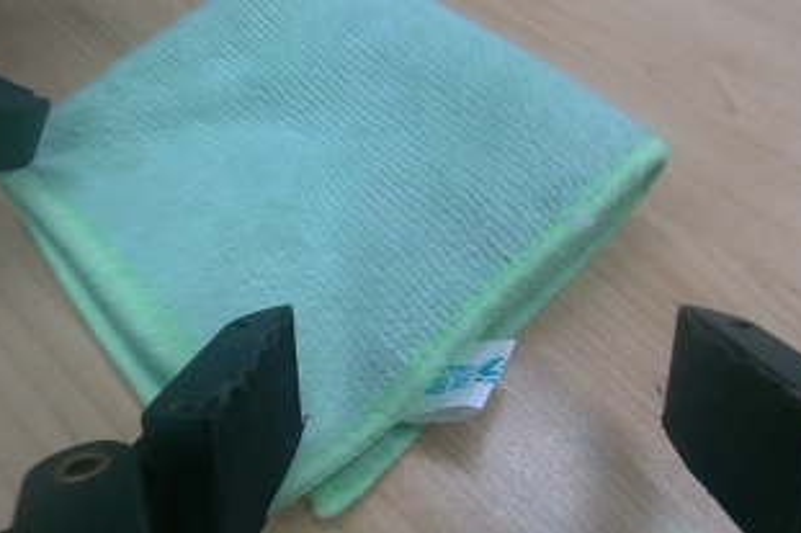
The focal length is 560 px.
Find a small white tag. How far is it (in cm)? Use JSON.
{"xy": [457, 395], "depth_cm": 10.5}
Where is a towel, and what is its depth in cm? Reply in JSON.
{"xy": [328, 158], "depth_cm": 14.0}
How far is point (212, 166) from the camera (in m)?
0.149
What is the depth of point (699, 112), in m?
0.171
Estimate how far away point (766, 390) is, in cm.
7.1
